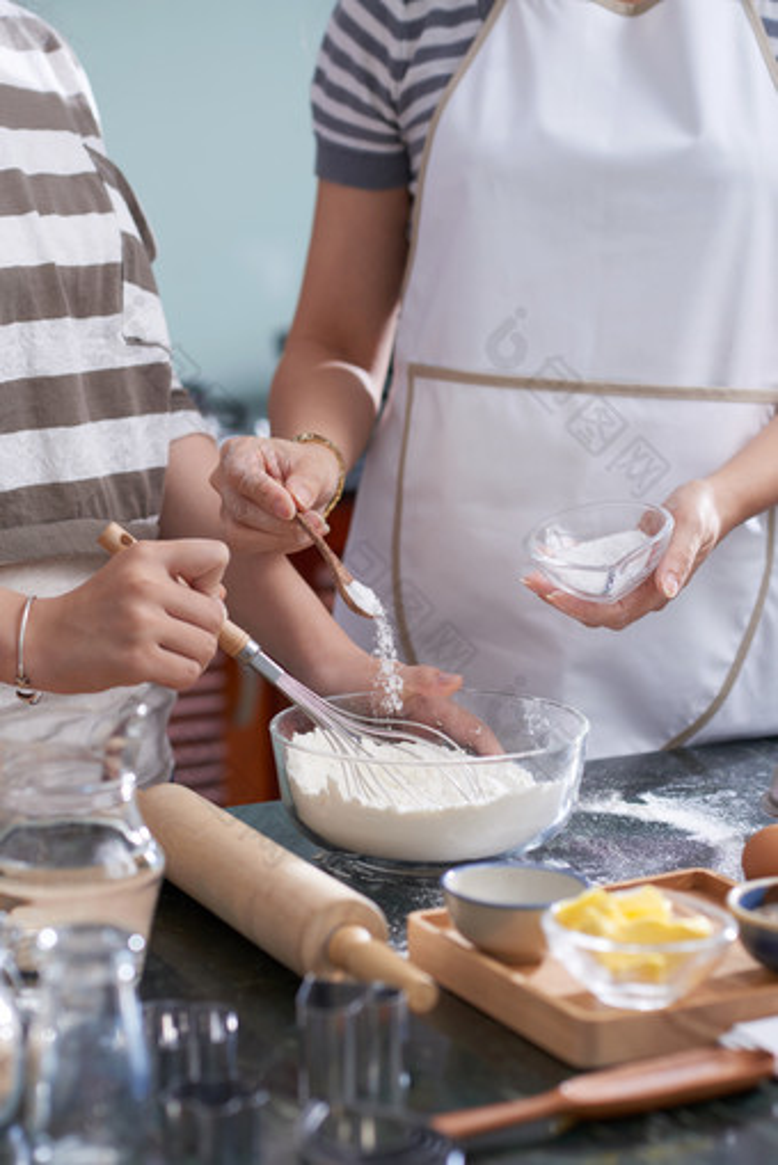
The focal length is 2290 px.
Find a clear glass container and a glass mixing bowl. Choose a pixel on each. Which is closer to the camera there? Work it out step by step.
Clear glass container: at (88, 1051), depth ≈ 105.1 cm
Glass mixing bowl: at (435, 783), depth ≈ 141.5 cm
Comparison: 105.1 < 141.5
Closer: clear glass container
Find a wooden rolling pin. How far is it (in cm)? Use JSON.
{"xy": [275, 896], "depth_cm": 127.4}
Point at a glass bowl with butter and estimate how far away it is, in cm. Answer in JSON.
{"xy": [639, 944], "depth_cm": 117.3}
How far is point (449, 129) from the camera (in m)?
1.813
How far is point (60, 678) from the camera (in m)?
1.450
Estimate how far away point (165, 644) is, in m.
1.415
